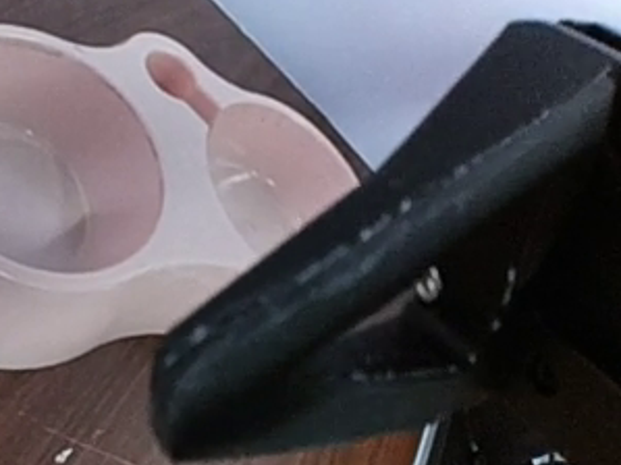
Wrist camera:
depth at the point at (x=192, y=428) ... 2.6in
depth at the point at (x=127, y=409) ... 11.8in
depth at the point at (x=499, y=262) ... 4.1in
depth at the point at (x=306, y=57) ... 23.8in
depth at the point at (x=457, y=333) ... 4.5in
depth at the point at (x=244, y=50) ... 20.7in
